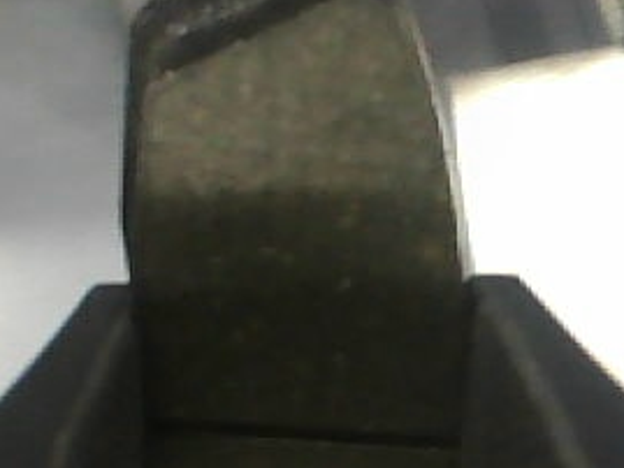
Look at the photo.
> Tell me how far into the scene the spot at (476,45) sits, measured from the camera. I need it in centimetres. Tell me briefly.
I'd say 34.6 centimetres.
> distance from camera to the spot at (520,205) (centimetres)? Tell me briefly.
The camera is 33.0 centimetres from the spot at (520,205).
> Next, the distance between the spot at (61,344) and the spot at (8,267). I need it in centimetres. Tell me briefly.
Roughly 110.9 centimetres in a straight line.
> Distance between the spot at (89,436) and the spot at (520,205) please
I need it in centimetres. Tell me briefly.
roughly 24.7 centimetres
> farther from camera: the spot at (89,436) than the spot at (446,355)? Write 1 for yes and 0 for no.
0
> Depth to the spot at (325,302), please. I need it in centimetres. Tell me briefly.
Its depth is about 11.7 centimetres.
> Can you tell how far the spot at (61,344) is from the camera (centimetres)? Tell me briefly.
10.8 centimetres or so.
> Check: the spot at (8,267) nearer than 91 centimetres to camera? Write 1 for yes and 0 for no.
0
